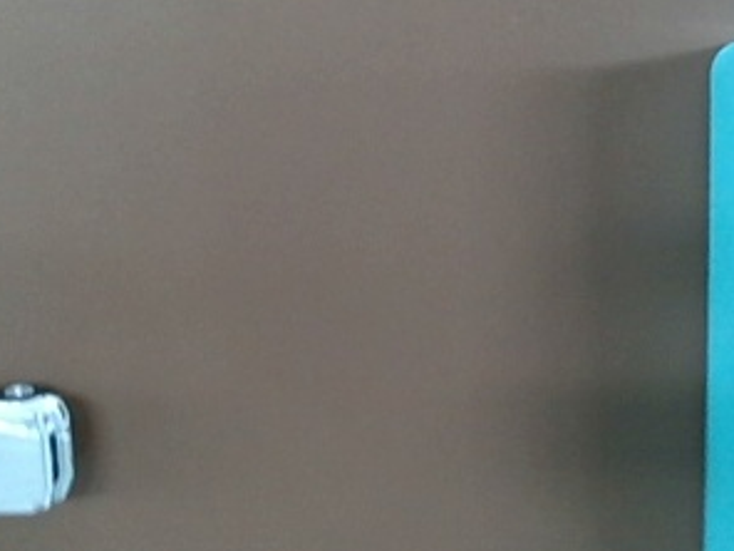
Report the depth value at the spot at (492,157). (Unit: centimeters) 40.2
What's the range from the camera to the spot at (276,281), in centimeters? 42.1
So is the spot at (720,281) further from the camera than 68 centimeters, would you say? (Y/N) N.
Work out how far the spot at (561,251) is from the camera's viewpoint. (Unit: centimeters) 40.9
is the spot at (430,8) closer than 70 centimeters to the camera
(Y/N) Y.
